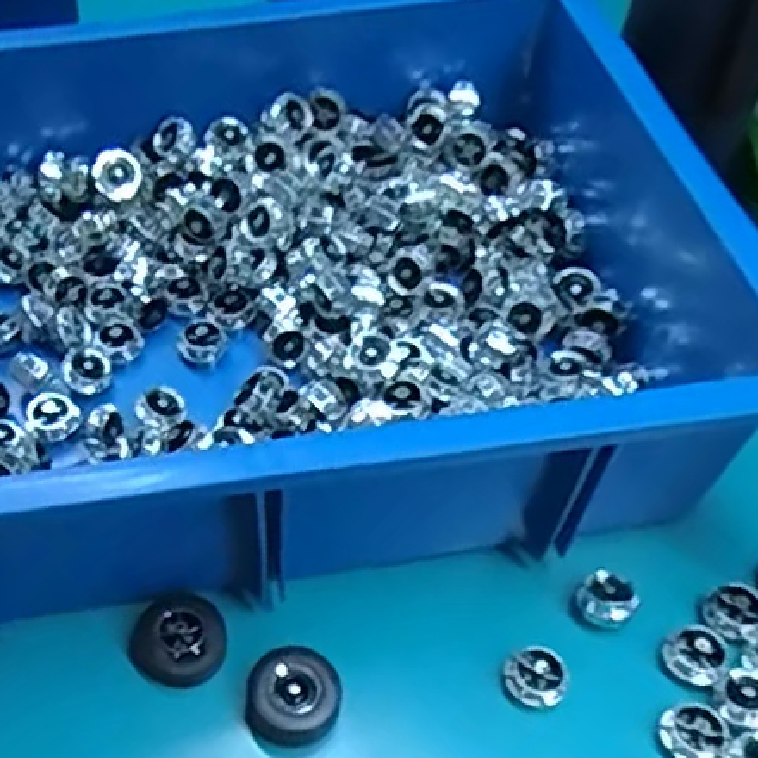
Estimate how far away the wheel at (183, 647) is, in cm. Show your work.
Edges: (127, 640), (227, 640)
Actual size ≈ 4.3 cm
Size in the image = 227 − 127 = 100 px
Focal length ≈ 990 px
Depth = focal length × actual size / size in the image = 990 × 4.3 / 100 = 42.6 cm
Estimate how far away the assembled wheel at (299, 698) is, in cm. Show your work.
Edges: (293, 646), (293, 750)
Actual size ≈ 4.3 cm
Size in the image = 750 − 646 = 104 px
Depth = focal length × actual size / size in the image = 990 × 4.3 / 104 = 40.9 cm
